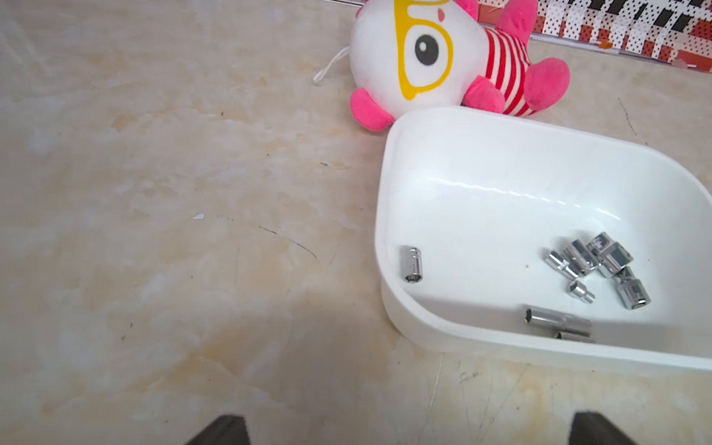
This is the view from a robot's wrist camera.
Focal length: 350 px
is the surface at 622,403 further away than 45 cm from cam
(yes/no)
No

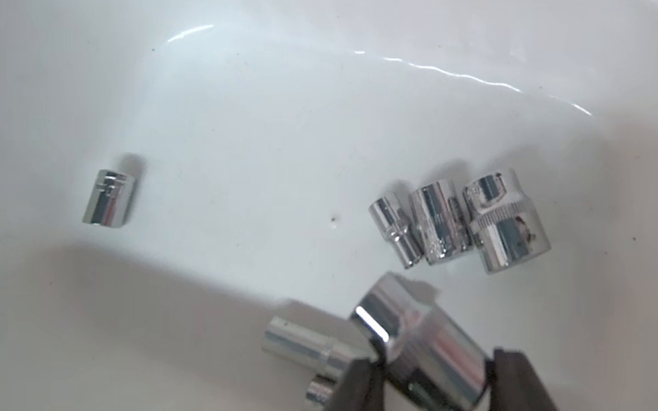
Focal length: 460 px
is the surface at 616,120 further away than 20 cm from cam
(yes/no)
No

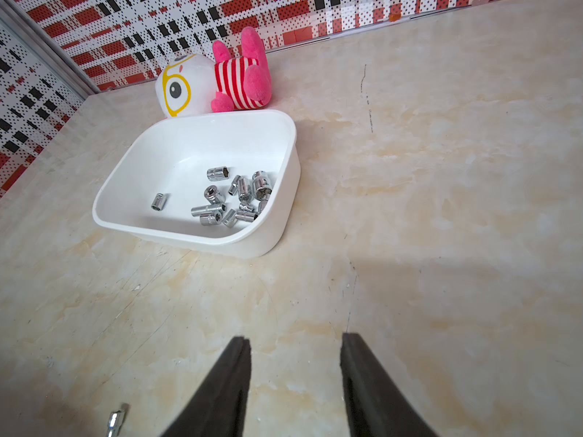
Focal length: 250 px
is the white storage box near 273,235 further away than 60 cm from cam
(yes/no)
No

